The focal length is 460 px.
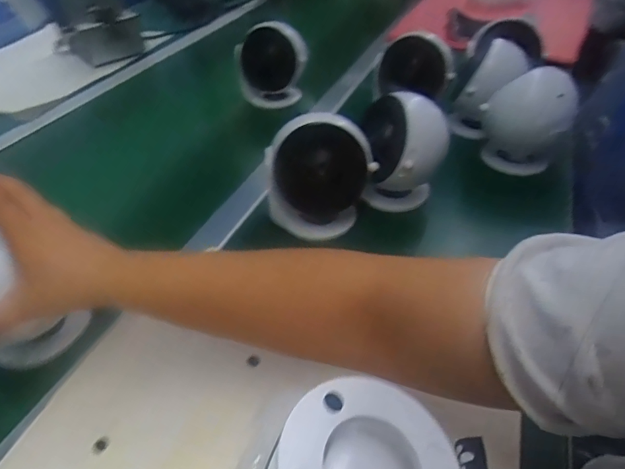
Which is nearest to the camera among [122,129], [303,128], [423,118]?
[303,128]

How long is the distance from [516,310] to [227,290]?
184mm

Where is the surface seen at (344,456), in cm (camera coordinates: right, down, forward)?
(1.6, 10.9, 22.5)

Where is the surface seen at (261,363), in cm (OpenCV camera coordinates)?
(-4.2, 10.7, 38.0)

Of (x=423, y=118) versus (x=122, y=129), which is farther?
(x=122, y=129)

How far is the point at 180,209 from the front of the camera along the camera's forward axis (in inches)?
62.78

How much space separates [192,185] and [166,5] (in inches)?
22.89

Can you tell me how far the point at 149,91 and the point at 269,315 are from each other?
1.214m

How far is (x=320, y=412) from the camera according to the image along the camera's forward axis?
215mm

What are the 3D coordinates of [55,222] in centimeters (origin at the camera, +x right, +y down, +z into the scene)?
(-20.0, -0.9, 35.5)

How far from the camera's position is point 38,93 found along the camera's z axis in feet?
3.313

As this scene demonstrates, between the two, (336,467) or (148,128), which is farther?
(148,128)

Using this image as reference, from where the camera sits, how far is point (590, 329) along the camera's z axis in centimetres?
21.5

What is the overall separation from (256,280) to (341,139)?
0.658 feet

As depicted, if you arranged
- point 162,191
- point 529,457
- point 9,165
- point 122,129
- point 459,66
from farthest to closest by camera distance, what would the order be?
1. point 162,191
2. point 122,129
3. point 9,165
4. point 459,66
5. point 529,457

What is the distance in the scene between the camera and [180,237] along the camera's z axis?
1.616 metres

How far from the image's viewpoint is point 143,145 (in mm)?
1407

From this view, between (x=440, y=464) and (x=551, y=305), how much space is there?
95 millimetres

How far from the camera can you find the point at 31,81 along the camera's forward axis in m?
0.999

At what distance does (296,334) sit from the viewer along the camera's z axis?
1.019 feet

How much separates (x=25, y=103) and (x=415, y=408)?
1113 millimetres

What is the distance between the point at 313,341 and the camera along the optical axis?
0.308m
